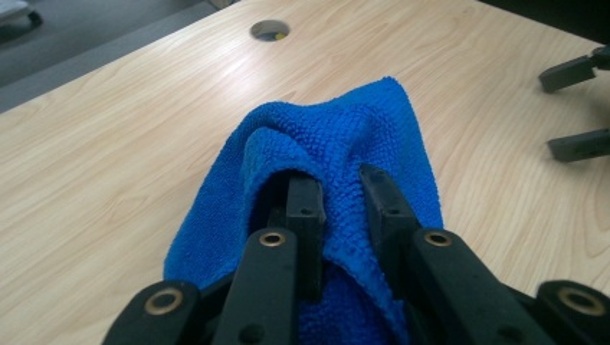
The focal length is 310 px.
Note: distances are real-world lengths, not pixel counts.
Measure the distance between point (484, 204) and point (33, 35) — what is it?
1.874m

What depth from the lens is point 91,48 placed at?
52.47 inches

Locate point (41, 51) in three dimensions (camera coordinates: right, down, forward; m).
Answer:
(-1.126, -0.518, 1.319)

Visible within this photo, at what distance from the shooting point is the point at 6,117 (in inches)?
11.76

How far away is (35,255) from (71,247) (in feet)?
0.077

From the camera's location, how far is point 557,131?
11.50 inches

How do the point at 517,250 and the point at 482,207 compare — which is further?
the point at 482,207

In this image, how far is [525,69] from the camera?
0.346 meters

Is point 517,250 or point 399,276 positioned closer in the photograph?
point 399,276

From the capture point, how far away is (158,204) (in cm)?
24.5

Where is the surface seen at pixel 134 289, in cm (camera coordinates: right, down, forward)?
(-11.5, 7.9, 20.8)

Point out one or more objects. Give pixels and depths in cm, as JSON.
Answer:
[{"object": "blue cloth", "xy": [338, 130], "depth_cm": 11.4}]

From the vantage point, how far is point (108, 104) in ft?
1.016

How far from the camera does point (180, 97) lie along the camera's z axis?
0.317m

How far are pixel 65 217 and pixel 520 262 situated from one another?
33.8cm

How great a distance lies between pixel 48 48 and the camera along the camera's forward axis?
1.328 m

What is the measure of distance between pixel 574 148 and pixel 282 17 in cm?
34.3
